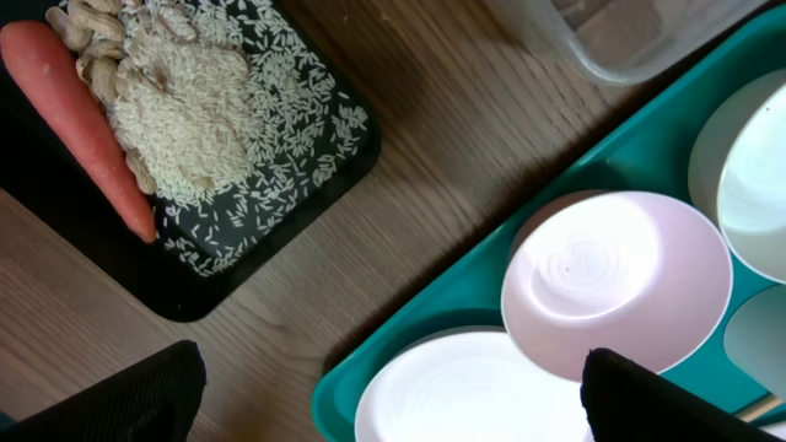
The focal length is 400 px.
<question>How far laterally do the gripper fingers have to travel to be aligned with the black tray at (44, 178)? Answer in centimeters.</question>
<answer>Around 21.5 centimeters left.</answer>
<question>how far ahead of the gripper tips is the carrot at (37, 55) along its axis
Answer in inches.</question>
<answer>Still 6.1 inches.</answer>
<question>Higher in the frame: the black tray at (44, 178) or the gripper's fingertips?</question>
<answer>In the frame, the black tray at (44, 178) appears higher than the gripper's fingertips.</answer>
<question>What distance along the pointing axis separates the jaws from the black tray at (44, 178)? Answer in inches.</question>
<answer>6.2 inches more.</answer>
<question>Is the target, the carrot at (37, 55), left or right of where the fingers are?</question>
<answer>Left, I think.</answer>
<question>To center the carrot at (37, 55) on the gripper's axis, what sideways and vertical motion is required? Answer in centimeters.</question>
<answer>You'd move 18.9 centimeters left and 5.9 centimeters up.</answer>
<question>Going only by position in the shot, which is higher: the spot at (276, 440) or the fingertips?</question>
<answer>The fingertips are higher in the shot.</answer>
